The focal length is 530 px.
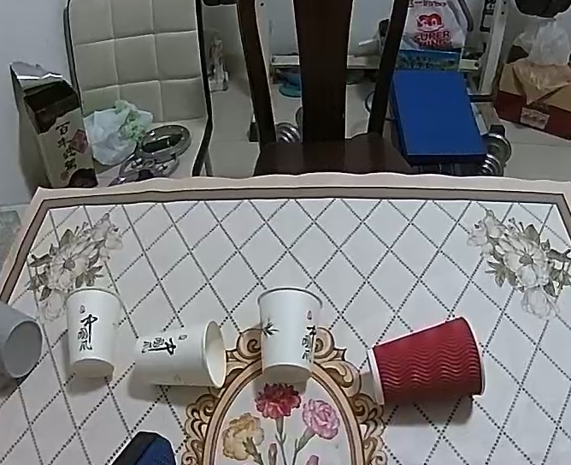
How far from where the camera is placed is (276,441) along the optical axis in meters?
0.52

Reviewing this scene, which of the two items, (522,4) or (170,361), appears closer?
(170,361)

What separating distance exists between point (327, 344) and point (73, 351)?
29.9cm

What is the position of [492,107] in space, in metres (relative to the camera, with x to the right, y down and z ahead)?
(0.916, -0.586, 2.223)

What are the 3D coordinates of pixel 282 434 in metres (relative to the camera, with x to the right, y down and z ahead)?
(-0.008, 0.211, 0.529)

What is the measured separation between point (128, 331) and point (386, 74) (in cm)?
99.9

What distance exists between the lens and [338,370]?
579 millimetres

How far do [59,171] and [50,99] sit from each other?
18.5cm

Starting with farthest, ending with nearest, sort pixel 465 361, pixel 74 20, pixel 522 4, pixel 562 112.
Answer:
pixel 562 112
pixel 522 4
pixel 74 20
pixel 465 361

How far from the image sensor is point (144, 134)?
143.2cm

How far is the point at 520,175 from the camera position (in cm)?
192.0

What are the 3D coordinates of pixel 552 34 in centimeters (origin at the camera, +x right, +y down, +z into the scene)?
(106.3, -85.9, 189.1)

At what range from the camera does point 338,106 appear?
53.86 inches

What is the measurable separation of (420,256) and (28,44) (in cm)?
113.7

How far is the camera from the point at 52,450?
1.741ft

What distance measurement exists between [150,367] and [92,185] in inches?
35.62

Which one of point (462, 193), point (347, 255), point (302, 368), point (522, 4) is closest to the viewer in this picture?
point (302, 368)

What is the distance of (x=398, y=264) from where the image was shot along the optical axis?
682mm

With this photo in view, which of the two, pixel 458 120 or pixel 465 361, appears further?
pixel 458 120

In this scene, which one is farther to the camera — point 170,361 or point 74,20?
point 74,20

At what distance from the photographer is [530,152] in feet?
6.68

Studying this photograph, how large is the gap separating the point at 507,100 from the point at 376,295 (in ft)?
6.01

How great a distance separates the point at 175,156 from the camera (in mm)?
1394
